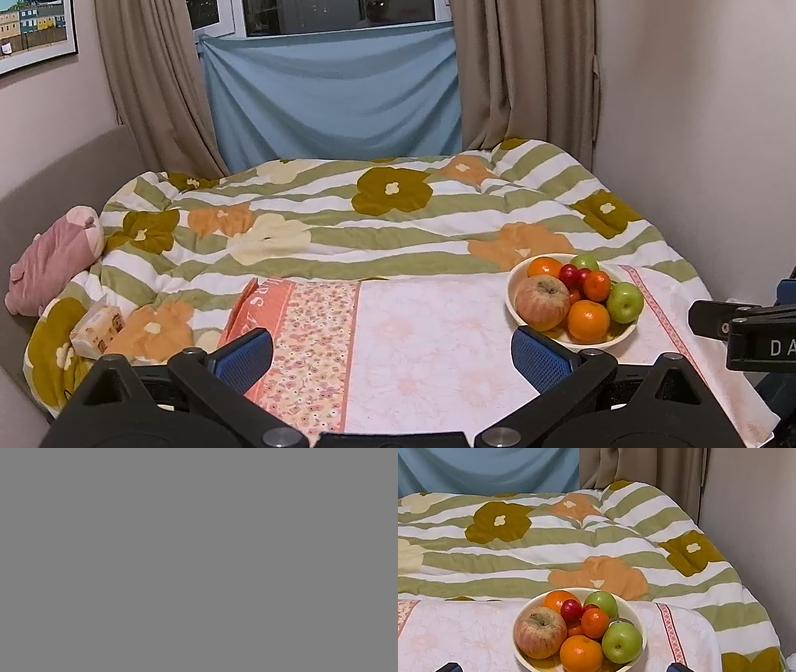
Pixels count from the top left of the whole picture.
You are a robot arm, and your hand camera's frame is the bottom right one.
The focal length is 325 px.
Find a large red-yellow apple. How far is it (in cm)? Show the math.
Pixel: (540, 632)
Edge pixels: (521, 611), (557, 652)
Span in the image = sqrt((557 - 521)^2 + (652 - 611)^2) = 55 px
Real span ≈ 7.5 cm
Depth = focal length * real span / span in the image = 325 * 7.5 / 55 = 44.3 cm
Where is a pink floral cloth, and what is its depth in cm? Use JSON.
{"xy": [479, 644], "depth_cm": 49.2}
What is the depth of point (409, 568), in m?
0.989
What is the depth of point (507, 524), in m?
1.129
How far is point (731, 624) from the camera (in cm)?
72.6
